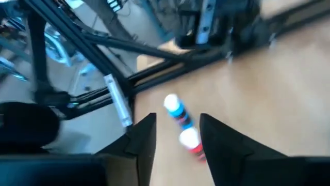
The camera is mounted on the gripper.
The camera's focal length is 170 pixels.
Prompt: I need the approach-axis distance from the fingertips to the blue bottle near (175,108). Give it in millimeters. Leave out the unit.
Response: 202

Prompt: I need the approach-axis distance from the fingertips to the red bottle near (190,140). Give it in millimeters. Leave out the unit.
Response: 125

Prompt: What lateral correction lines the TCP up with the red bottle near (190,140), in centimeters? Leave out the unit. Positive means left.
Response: -3.2

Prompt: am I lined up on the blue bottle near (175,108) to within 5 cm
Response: no

